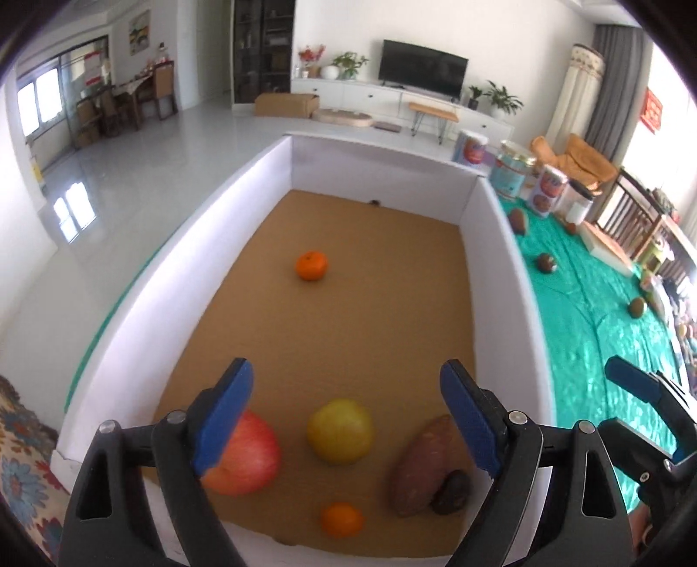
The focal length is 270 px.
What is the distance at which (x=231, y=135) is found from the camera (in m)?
2.033

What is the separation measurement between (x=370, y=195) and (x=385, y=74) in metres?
2.718

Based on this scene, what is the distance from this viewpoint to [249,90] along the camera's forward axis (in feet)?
7.828

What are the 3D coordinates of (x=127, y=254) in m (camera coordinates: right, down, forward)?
(-1.184, -0.181, 1.102)

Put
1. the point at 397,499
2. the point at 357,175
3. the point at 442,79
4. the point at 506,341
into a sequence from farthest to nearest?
the point at 442,79 → the point at 357,175 → the point at 506,341 → the point at 397,499

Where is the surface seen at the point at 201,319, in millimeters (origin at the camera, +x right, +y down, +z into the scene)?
(-147, 33, 248)

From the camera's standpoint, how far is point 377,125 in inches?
89.54

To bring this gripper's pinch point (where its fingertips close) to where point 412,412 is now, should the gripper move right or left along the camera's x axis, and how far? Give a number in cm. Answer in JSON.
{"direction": "right", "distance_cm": 5.9}

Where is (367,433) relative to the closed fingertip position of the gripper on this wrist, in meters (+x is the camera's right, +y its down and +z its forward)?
(0.016, 0.066, 0.036)

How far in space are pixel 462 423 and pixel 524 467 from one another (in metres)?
0.036

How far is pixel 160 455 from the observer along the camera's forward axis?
0.049 m

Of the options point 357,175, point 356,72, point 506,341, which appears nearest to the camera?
point 506,341

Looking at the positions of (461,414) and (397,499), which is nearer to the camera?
(461,414)

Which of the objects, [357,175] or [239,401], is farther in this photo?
[357,175]

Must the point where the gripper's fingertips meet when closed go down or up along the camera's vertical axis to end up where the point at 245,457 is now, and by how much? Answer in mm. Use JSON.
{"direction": "down", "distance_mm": 70}

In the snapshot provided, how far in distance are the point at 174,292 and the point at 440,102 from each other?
282.9cm

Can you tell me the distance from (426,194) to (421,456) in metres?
0.338

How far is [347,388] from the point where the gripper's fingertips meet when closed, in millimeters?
105

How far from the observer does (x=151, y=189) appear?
147.4 centimetres

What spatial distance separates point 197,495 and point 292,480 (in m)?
0.161

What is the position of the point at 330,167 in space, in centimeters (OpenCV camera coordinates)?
(-2.1, -17.7, 36.7)

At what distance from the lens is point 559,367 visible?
0.825 ft

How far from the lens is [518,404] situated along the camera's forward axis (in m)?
0.152

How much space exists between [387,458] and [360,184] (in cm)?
35.1

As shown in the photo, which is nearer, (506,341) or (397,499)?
(397,499)

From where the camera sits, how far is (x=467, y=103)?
2.084m

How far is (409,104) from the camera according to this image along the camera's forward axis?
207.6cm
